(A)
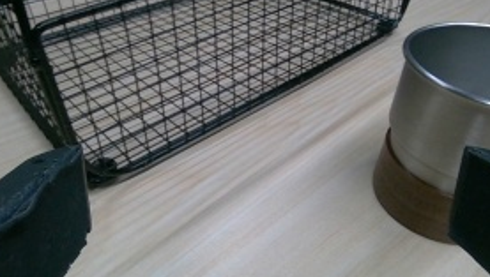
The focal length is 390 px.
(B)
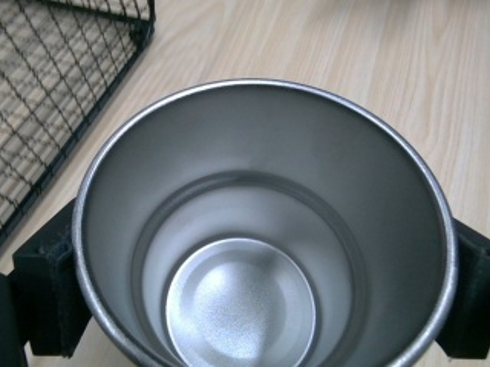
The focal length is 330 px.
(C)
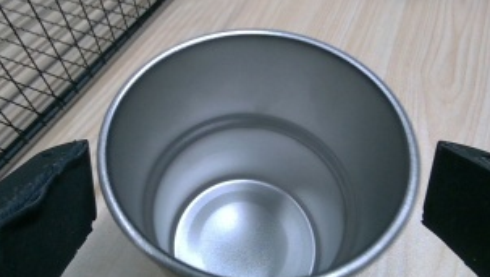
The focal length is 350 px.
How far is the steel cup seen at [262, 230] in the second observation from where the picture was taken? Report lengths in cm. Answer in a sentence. Relative to the camera, the steel cup seen at [262, 230] in the second observation sits at a depth of 11.2 centimetres.
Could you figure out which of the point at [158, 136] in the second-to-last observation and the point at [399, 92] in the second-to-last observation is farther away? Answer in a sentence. From the camera's viewpoint, the farther of the point at [158, 136] in the second-to-last observation and the point at [399, 92] in the second-to-last observation is the point at [399, 92] in the second-to-last observation.
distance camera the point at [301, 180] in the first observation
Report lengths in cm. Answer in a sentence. The point at [301, 180] in the first observation has a depth from the camera of 22.5 centimetres.
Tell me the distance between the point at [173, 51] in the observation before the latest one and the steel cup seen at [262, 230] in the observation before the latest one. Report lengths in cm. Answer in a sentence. A string stretched from the point at [173, 51] in the observation before the latest one to the steel cup seen at [262, 230] in the observation before the latest one would measure 18.9 centimetres.
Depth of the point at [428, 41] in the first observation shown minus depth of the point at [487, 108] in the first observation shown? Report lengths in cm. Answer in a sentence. Compared with the point at [487, 108] in the first observation shown, the point at [428, 41] in the first observation shown is farther from the lens by 5.3 centimetres.
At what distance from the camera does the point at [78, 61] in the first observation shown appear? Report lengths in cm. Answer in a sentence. Along the camera's viewing axis, the point at [78, 61] in the first observation shown is 33.4 centimetres out.
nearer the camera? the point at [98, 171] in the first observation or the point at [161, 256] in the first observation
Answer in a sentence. Depth-wise, of the point at [98, 171] in the first observation and the point at [161, 256] in the first observation, the nearer is the point at [161, 256] in the first observation.
